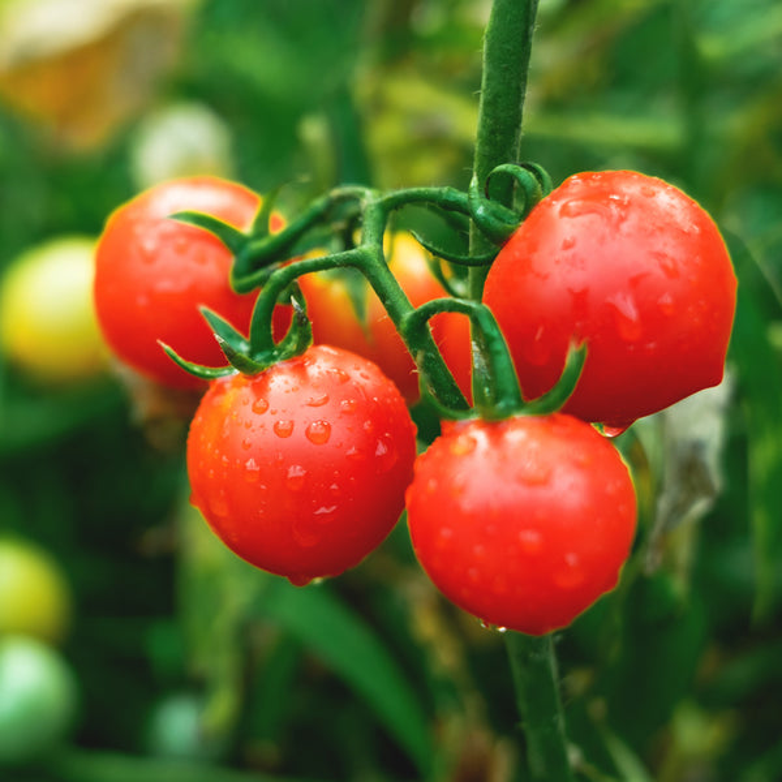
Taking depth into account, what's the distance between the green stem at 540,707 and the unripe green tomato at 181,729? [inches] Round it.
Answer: Roughly 7 in in a straight line.
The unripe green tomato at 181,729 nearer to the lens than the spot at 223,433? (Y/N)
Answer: N
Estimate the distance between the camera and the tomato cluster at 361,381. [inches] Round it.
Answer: Maybe 7 in.
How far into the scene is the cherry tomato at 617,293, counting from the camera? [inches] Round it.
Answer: I'd estimate 7 in.
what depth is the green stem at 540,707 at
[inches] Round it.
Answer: Somewhere near 8 in.
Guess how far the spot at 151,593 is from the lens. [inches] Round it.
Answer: Maybe 16 in.
